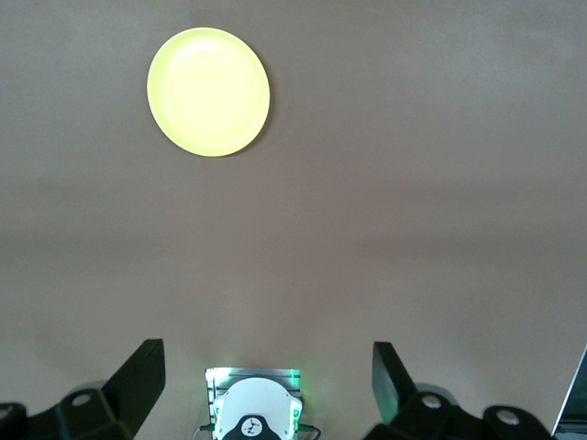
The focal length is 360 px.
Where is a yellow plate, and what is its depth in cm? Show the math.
Pixel: (206, 82)
Edge pixels: (162, 46), (254, 138)
Span in the image = sqrt((254 - 162)^2 + (138 - 46)^2) = 130 px
Real span ≈ 18.9 cm
Depth = focal length * real span / span in the image = 360 * 18.9 / 130 = 52.3 cm
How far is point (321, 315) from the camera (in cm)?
68.8
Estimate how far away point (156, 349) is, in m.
0.141
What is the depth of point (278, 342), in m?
0.708
